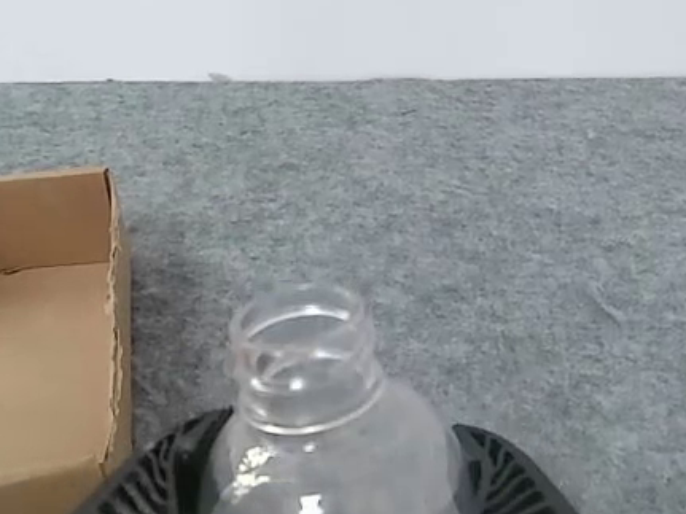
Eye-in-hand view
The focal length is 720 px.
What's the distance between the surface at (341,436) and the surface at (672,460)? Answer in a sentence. The segment joining the surface at (341,436) and the surface at (672,460) has a length of 9 in.
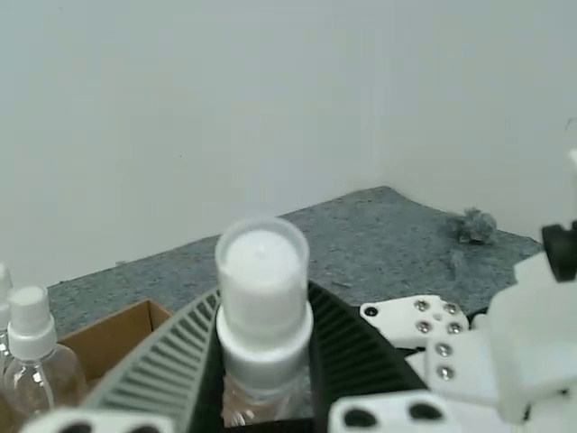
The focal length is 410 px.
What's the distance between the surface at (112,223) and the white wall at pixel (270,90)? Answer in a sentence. The segment joining the surface at (112,223) and the white wall at pixel (270,90) has a length of 12 in.
